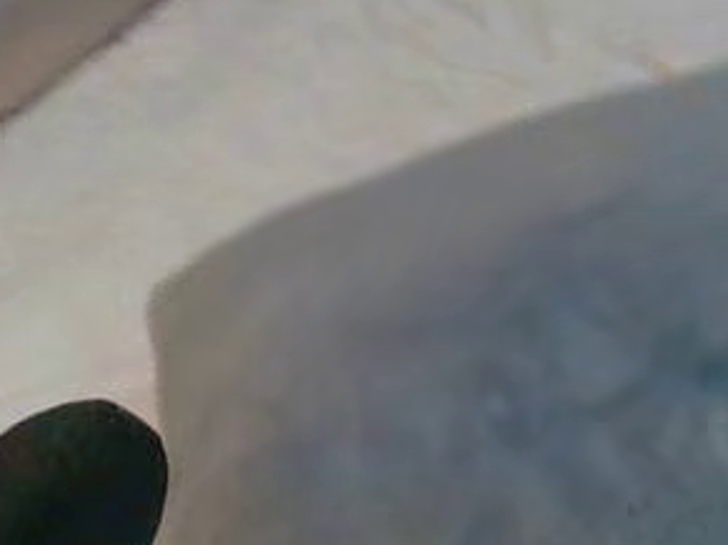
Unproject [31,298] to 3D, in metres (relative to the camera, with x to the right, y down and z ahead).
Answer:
(-0.190, 0.016, 0.598)

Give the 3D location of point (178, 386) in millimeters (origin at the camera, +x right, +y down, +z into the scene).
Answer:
(-53, 33, 296)

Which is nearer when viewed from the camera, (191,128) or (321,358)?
(321,358)

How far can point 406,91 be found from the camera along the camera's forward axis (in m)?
0.78

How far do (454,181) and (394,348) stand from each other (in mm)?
85

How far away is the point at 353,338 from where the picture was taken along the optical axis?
10.08 inches

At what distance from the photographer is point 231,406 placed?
10.36 inches

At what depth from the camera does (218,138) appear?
0.75m

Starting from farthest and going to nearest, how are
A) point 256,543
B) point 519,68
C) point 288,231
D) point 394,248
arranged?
1. point 519,68
2. point 288,231
3. point 394,248
4. point 256,543

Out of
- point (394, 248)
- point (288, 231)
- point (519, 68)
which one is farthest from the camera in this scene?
point (519, 68)

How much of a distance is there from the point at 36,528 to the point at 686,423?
18.7 centimetres

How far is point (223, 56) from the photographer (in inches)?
35.48

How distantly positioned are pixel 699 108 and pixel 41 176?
54.7cm

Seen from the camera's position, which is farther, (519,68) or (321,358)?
(519,68)

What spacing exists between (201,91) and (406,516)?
2.172 ft

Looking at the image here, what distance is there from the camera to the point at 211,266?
1.174 feet

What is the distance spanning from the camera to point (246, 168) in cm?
70.4

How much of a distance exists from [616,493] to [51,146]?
65.2 cm

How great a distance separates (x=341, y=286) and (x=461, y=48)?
0.58 meters

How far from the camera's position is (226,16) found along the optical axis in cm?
99.3

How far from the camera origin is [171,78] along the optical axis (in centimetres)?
87.5

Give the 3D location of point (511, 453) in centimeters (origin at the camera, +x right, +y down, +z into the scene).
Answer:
(3.4, 4.1, 23.1)

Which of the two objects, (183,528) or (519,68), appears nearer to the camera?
(183,528)
